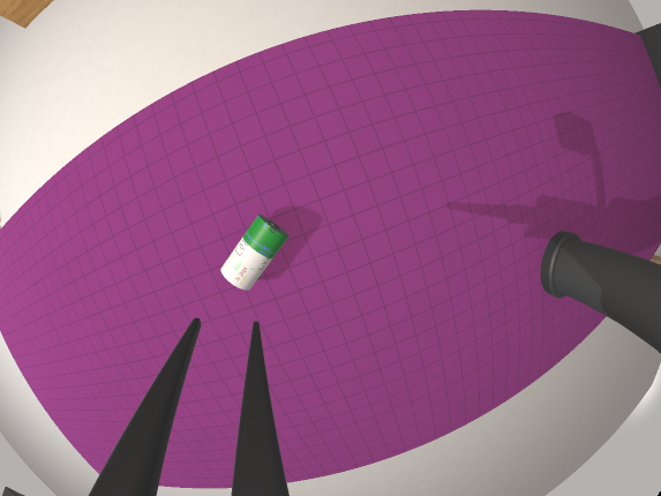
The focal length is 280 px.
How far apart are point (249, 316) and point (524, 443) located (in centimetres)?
232.2

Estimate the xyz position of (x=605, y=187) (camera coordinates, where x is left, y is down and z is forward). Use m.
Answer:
(-0.463, -0.089, 0.292)

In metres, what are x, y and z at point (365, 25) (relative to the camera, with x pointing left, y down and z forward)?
(-0.044, -0.231, 0.223)

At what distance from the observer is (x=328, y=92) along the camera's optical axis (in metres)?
0.23

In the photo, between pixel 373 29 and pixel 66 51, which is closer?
pixel 373 29

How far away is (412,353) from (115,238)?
1.170 feet

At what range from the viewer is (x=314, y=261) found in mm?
262

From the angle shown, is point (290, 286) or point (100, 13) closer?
point (290, 286)

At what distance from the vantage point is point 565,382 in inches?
49.22

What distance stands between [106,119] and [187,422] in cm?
109.9

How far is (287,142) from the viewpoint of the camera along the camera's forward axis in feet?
0.79

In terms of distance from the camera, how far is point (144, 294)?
0.823ft

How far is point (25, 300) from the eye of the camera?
0.23 metres

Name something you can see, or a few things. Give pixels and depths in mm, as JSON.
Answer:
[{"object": "battery", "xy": [254, 253], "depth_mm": 222}]

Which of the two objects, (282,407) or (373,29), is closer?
(373,29)

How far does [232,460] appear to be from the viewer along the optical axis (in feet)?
1.01

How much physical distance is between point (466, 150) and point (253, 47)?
87.9cm

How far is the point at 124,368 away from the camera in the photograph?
265 millimetres
